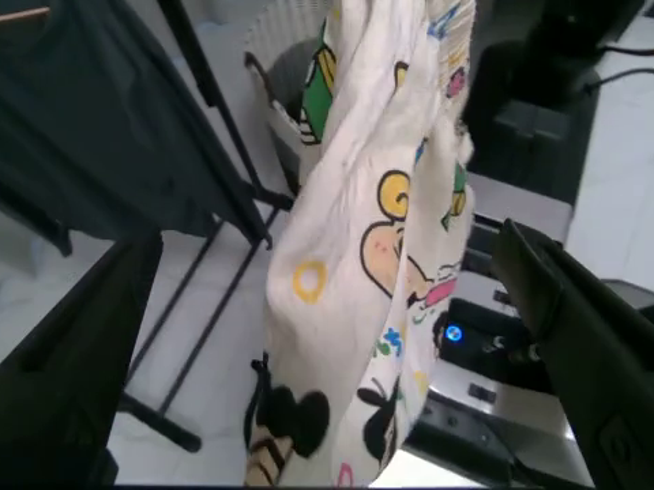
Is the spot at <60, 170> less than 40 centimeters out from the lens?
no
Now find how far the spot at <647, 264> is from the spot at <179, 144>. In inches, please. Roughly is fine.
The distance is about 45 inches.
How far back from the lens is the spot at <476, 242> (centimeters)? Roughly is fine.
I'd estimate 50 centimeters.
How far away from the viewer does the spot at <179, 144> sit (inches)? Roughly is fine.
Roughly 26 inches.
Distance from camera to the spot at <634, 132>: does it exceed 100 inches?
no
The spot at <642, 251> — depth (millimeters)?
Approximately 1167 millimeters.
